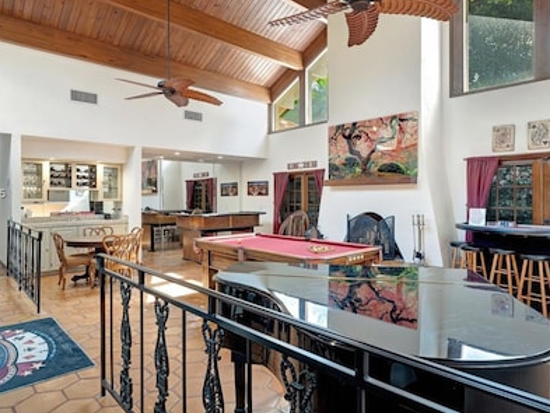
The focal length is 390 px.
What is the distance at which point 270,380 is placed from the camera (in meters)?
2.99

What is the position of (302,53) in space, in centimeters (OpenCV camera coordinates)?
(69, -375, 955)

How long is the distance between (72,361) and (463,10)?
7652mm

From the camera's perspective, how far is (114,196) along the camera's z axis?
8820 millimetres

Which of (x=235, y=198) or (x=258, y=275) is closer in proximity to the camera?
(x=258, y=275)

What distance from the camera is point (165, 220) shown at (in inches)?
410

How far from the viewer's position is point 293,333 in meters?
1.68

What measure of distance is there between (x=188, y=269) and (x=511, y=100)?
6.11 metres

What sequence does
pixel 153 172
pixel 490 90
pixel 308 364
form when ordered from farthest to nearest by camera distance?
1. pixel 153 172
2. pixel 490 90
3. pixel 308 364

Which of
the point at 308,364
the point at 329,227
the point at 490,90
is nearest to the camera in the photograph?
the point at 308,364

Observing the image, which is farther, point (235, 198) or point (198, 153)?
point (235, 198)

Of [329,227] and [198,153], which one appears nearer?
[329,227]

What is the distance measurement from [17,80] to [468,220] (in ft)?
26.0

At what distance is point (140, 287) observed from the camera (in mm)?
1906

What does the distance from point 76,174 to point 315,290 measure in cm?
764

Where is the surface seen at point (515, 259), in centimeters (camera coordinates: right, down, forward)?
(308, 68, 506)

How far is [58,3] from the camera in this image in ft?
22.0

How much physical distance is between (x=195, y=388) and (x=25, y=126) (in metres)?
5.98

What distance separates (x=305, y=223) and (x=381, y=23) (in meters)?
4.30

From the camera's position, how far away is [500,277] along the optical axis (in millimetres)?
5318

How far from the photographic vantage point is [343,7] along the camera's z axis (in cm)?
375

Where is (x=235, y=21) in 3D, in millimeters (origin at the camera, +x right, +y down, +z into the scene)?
(-824, -3904, 8186)

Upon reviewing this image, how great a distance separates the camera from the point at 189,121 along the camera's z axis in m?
8.93
